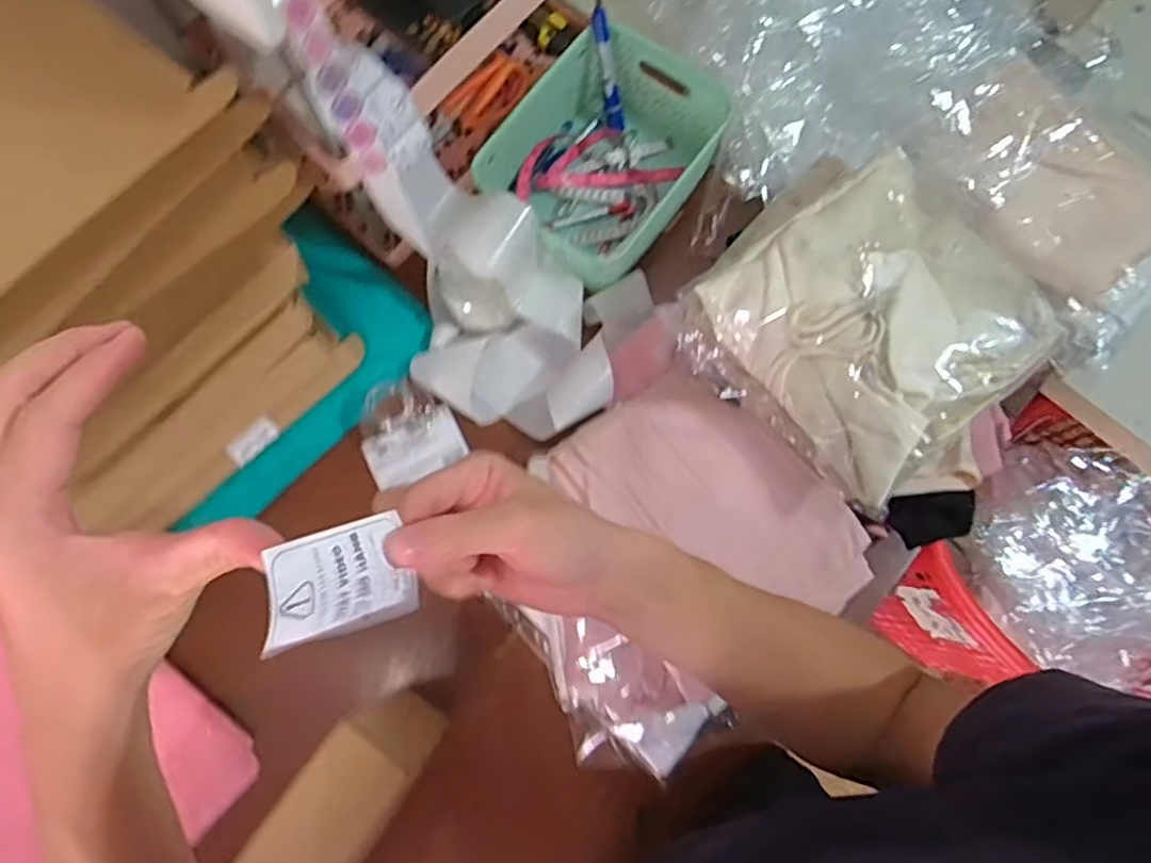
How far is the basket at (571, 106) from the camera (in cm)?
79.8
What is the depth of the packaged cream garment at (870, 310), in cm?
62.9
